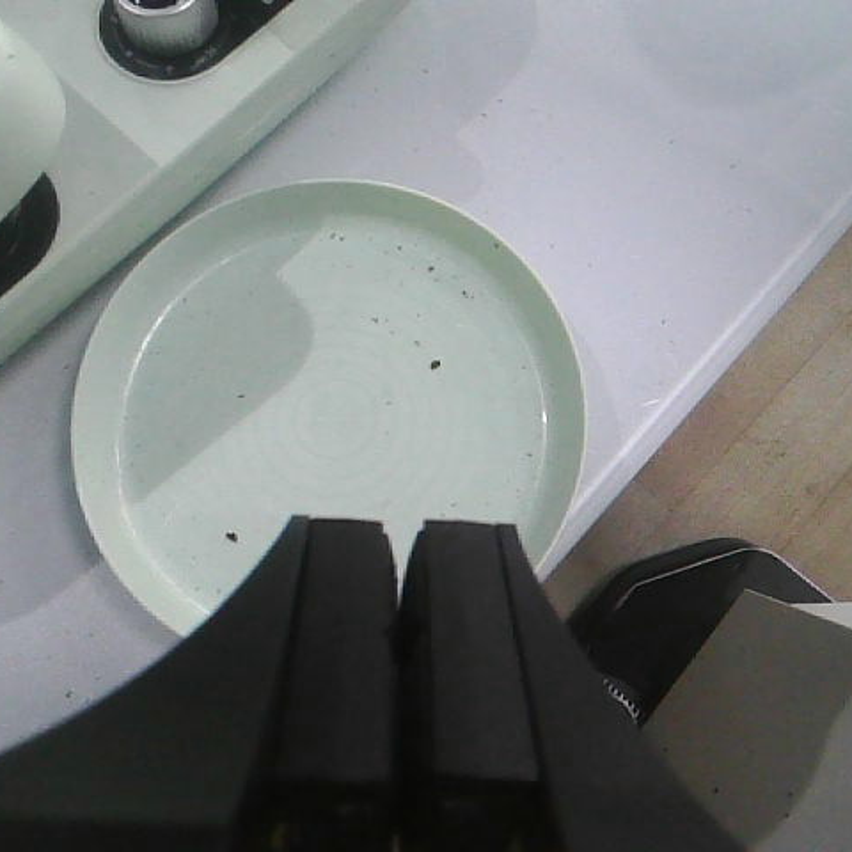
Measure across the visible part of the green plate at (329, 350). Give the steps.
Actual size ≈ 18.3 cm
Edges: (73, 440), (572, 344)
Apparent size = √((572 - 73)² + (440 - 344)²) = 508 px
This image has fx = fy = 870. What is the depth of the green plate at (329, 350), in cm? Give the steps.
Distance from the camera = focal length · actual size / apparent size = 870 · 18.3 / 508 = 31.3 cm
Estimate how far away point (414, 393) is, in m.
0.330
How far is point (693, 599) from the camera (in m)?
0.964
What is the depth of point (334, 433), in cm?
32.6
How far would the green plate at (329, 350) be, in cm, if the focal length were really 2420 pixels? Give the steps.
Distance from the camera = focal length · actual size / apparent size = 2420 · 18.3 / 508 = 87.2 cm
